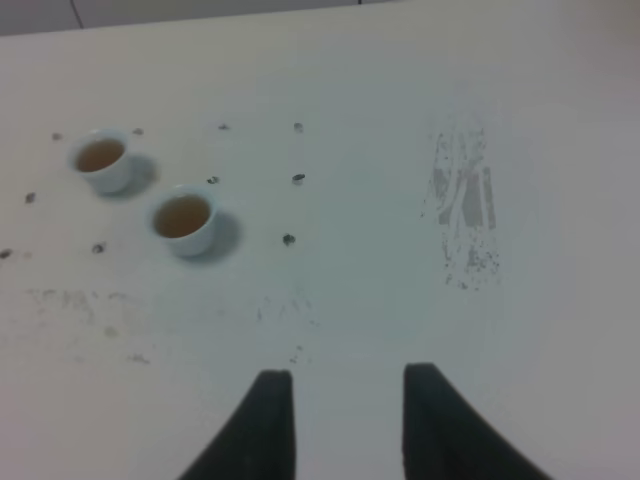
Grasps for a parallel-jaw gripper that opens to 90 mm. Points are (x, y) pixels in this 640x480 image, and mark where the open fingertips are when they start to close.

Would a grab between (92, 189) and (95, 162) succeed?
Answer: No

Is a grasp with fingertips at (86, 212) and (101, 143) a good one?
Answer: Yes

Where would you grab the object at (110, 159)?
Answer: [[68, 192], [149, 155]]

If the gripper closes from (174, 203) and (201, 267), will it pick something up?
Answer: Yes

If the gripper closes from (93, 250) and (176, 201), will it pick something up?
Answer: No

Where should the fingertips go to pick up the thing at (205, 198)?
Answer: [[144, 241], [234, 218]]

